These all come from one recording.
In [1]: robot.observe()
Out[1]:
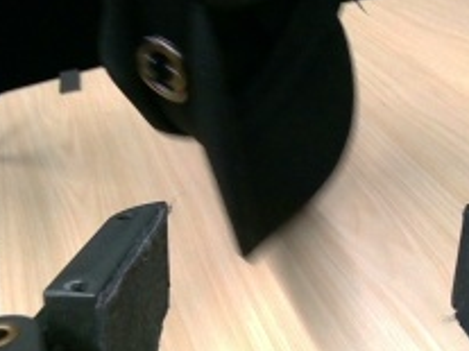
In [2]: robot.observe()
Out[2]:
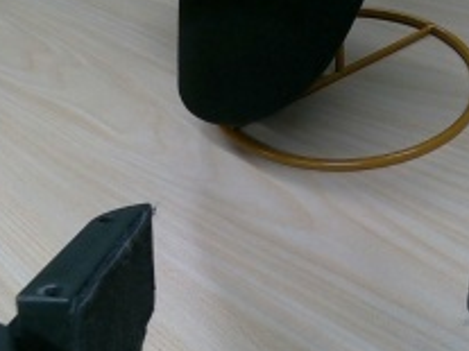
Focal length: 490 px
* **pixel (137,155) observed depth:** 26.5 cm
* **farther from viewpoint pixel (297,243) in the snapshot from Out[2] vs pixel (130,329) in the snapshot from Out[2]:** pixel (297,243) in the snapshot from Out[2]
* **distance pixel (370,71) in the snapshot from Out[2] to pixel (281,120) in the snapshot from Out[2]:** 6.6 cm
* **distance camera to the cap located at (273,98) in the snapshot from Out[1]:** 21.3 cm
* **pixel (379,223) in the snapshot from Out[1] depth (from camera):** 33.4 cm
